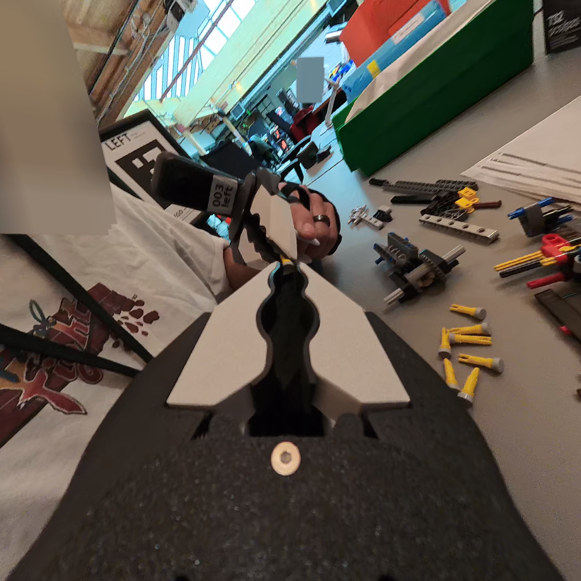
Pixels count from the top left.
1. Is the spot at pixel (343,398) more in the foreground than the grey-and-black geared assembly seen at (415,270)? (Y/N)
Y
2. How much extra depth does the spot at pixel (53,269) have over the spot at pixel (3,343)? Roughly is fine.
It's 4cm farther away.
3. hey which is further back, the spot at pixel (443,481) or the spot at pixel (576,234)
The spot at pixel (576,234) is further away.
4. Compared to the spot at pixel (568,448), how much farther from the lens is the spot at pixel (549,228)? Roughly is fine.
Looks like 7cm.
